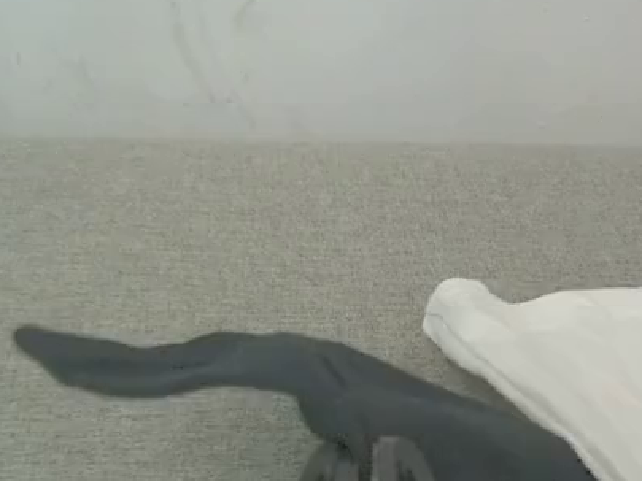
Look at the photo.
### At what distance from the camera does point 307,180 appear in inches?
12.9 in.

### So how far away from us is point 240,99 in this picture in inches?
18.6 in.

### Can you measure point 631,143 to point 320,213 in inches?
10.3 in.

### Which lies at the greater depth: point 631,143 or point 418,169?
Point 631,143.

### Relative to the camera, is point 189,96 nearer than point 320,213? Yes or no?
No.

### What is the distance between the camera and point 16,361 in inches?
9.6 in.

